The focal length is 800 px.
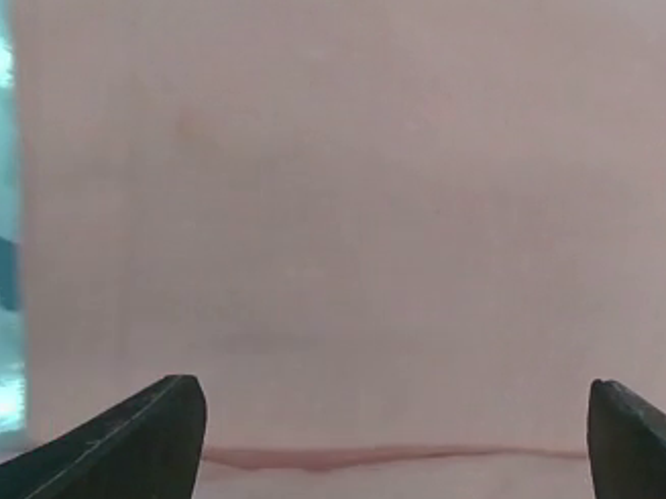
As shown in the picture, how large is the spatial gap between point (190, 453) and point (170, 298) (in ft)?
0.314

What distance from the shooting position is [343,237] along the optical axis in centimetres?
23.9

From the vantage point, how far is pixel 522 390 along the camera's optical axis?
0.252 metres

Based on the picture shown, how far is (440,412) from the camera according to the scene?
25.0 cm

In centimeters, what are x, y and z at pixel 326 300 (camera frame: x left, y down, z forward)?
(0.1, 1.5, 24.1)

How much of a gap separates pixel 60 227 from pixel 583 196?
0.156m

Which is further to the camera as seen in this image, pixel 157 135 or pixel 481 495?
pixel 481 495

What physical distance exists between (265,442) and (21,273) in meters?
0.084

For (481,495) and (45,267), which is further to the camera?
(481,495)

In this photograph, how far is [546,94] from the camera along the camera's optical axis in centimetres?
24.1

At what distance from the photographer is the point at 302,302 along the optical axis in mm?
240

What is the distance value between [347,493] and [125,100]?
13.4 cm

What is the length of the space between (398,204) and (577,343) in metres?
0.076

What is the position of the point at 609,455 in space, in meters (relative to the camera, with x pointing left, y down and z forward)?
(-0.045, 0.034, 0.124)

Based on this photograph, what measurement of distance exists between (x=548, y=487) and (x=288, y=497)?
8.6 cm

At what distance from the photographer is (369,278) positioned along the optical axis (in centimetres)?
24.2

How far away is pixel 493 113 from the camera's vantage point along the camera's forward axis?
0.787 feet

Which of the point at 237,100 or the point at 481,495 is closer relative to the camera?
the point at 237,100

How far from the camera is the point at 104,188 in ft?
0.754

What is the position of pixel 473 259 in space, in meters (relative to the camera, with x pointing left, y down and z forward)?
(-0.044, 0.003, 0.245)

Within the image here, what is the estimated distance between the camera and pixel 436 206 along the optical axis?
24.2 centimetres
